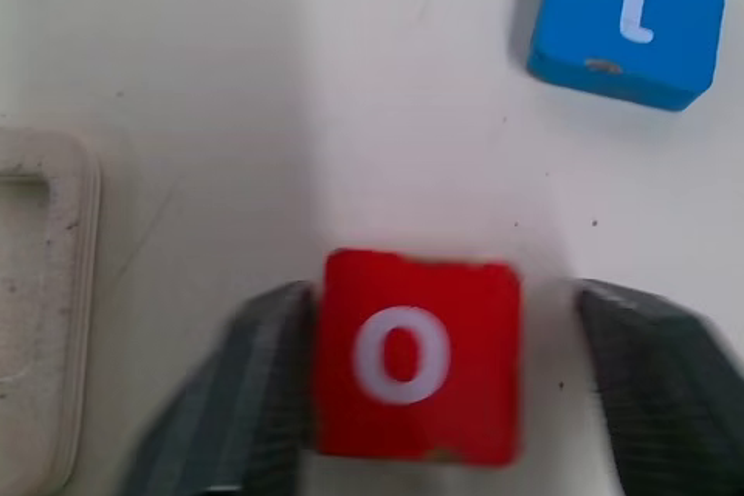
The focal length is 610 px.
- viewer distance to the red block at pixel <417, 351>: 9.6 cm
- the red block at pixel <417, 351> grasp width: 3.2 cm
